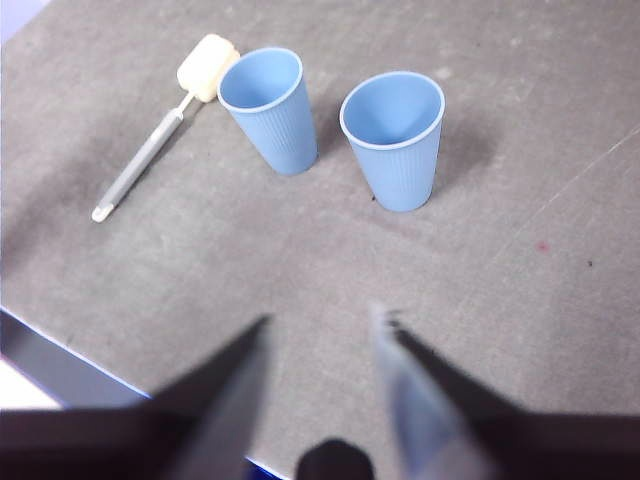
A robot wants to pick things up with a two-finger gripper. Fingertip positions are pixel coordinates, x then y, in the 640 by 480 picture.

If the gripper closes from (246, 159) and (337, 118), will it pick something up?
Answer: No

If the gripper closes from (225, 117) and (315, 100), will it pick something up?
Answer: Yes

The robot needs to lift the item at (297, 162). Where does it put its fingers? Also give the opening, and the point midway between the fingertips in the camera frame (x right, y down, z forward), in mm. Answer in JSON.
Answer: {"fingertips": [[227, 121], [312, 83]], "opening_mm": 90, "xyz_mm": [-55, -131, 435]}

